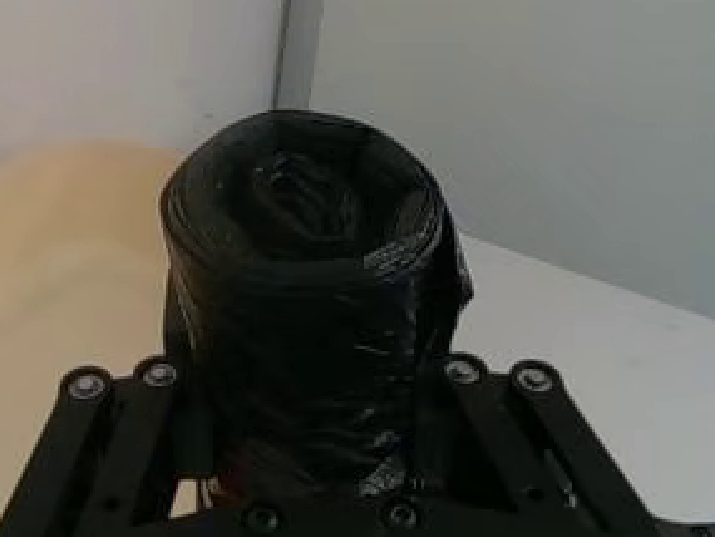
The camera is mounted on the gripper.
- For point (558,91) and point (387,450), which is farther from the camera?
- point (558,91)
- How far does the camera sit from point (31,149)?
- about 0.603 metres
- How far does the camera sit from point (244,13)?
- about 0.791 metres
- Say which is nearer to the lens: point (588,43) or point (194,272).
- point (194,272)
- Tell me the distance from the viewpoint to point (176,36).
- about 0.708 metres
